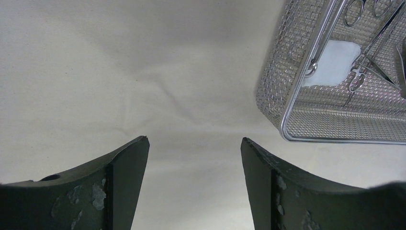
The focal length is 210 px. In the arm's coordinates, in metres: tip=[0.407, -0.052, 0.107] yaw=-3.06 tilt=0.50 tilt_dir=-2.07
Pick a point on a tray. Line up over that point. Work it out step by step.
Tray: pixel (335, 139)
Going straight down, the gripper lands at: (174, 95)
Error right in the picture ≈ 0.169 m
Error up in the picture ≈ -0.045 m
Picture right, in the arm's axes = (cos(yaw), sin(yaw)) = (cos(-3.06), sin(-3.06)) = (-0.997, -0.082)
Picture up, in the arm's axes = (-sin(yaw), cos(yaw)) = (0.082, -0.997)
Move = error right × picture right + error up × picture up = 0.169 × (-0.997, -0.082) + (-0.045) × (0.082, -0.997) = (-0.172, 0.031) m
Goal = tip + move = (0.407, -0.052) + (-0.172, 0.031) = (0.235, -0.021) m
Length of the move = √((-0.172)² + 0.031²) = 0.175 m
Lined up to begin with (within 0.02 m)? 0.175 ≥ 0.02, so no
